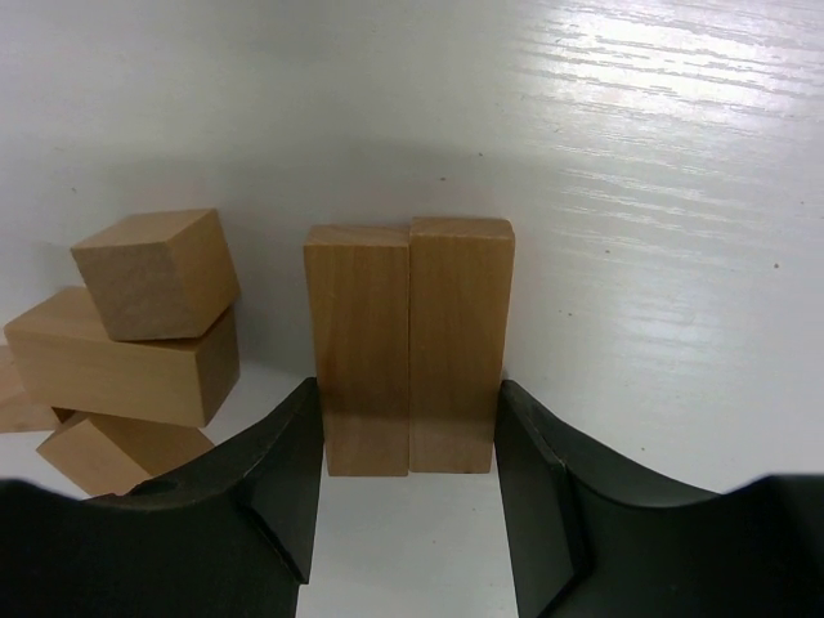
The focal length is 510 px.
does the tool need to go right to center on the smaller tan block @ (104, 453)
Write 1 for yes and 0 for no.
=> 0
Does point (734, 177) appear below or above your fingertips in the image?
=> above
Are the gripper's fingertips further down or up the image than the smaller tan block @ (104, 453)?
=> up
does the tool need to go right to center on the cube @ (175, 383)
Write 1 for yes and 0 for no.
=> 0
